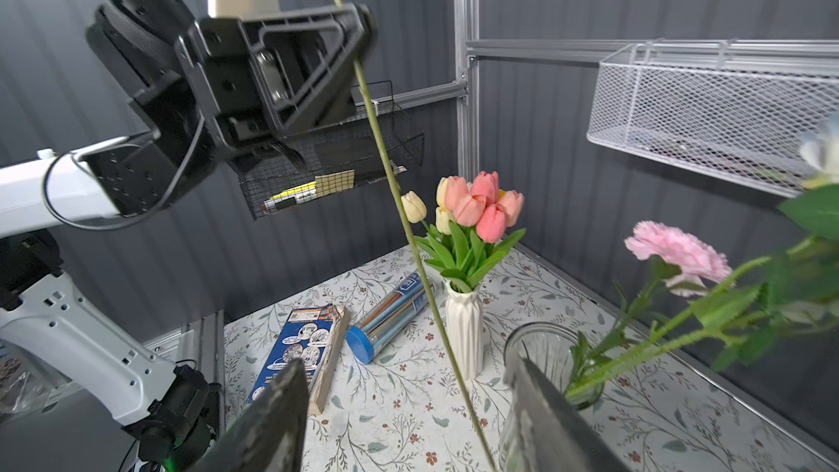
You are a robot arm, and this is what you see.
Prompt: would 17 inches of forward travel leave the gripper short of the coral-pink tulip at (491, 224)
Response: No

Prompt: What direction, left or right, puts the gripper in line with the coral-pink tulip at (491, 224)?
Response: I'm going with right.

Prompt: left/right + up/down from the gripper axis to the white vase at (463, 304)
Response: Go 3 inches to the right and 10 inches down.

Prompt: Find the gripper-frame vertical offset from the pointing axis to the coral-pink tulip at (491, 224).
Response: You'd move 4 inches down.

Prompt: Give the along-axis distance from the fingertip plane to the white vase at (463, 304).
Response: 12 inches along the approach axis.

